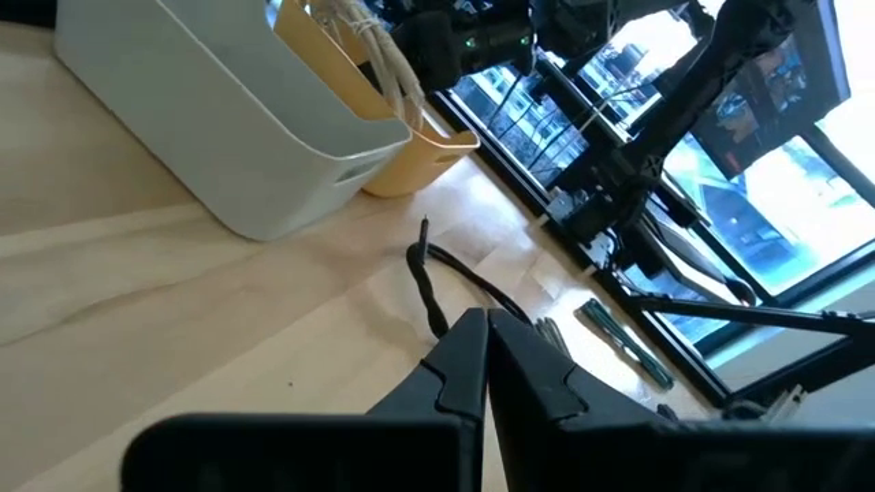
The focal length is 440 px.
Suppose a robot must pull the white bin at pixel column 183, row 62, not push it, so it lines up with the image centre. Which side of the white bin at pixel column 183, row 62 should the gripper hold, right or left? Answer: Right.
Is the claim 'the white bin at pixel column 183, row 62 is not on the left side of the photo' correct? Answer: No.
